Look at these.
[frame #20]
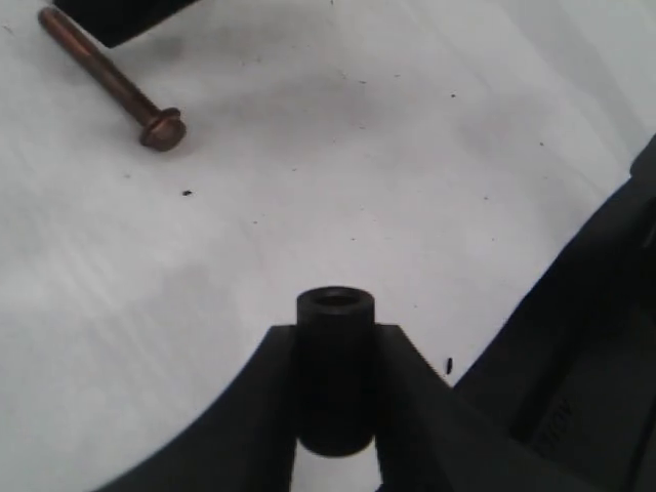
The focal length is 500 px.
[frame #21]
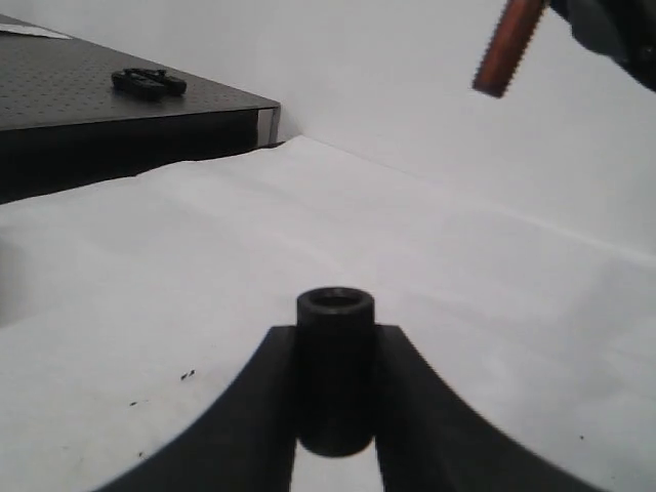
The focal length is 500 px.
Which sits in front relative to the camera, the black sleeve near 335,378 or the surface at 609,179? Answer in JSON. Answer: {"estimate": "black sleeve near 335,378"}
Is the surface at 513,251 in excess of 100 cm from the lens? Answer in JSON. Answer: {"estimate": false}
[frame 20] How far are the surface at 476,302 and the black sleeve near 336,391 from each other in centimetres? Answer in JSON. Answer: {"estimate_cm": 18.2}
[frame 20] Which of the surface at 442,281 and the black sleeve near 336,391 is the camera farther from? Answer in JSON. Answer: {"estimate": "surface at 442,281"}
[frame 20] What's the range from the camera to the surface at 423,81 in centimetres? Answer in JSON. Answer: {"estimate_cm": 33.3}
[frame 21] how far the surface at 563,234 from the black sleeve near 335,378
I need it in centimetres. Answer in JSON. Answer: {"estimate_cm": 68.8}
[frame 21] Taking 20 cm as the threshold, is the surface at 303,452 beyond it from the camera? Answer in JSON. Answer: {"estimate": true}
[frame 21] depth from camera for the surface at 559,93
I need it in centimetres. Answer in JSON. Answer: {"estimate_cm": 68.7}
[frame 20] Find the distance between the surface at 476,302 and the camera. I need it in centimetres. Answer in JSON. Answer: {"estimate_cm": 27.0}
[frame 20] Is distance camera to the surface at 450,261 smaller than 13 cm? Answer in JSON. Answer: {"estimate": false}
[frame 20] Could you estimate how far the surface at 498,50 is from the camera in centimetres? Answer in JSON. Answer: {"estimate_cm": 40.9}
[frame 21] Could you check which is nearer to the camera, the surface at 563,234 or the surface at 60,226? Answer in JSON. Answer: {"estimate": "surface at 60,226"}
